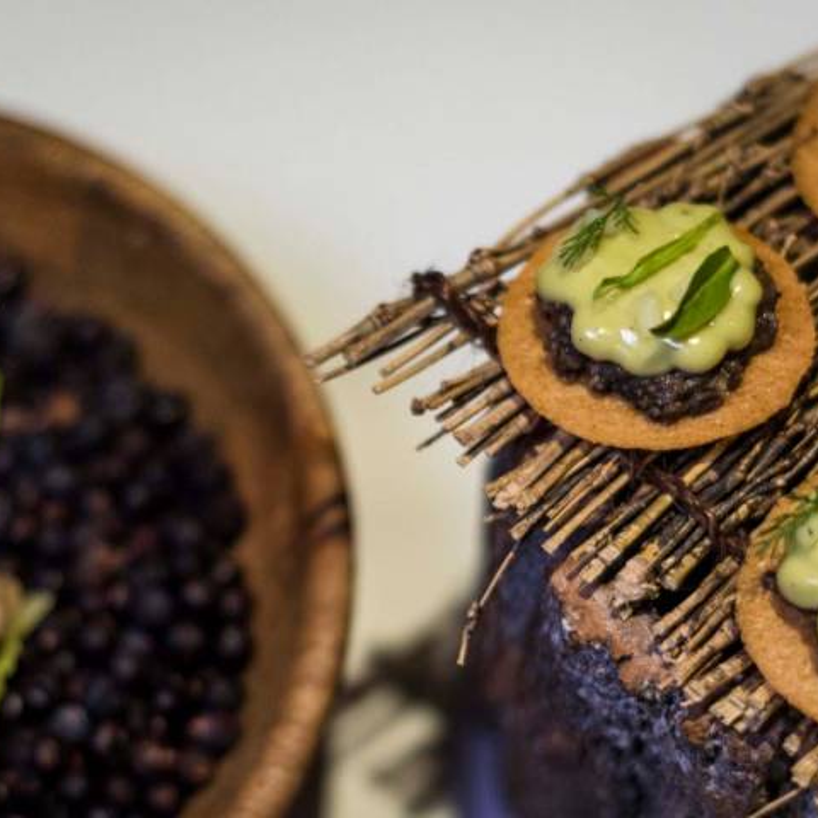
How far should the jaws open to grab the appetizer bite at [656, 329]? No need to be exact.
5 centimetres
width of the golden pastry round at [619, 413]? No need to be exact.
5 centimetres
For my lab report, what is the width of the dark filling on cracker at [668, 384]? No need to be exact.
4 centimetres
